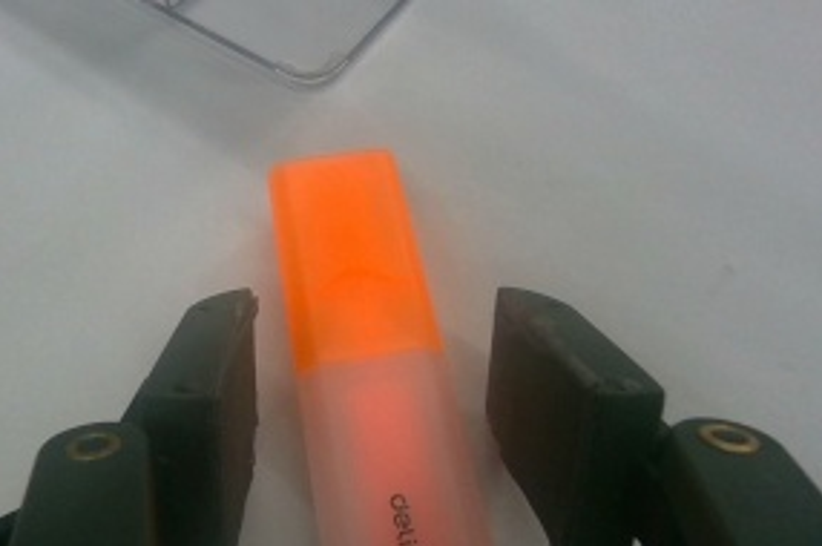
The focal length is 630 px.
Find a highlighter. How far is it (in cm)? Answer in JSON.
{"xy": [375, 418], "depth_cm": 9.4}
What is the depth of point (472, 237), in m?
0.124
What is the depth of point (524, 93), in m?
0.138
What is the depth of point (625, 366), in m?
0.075
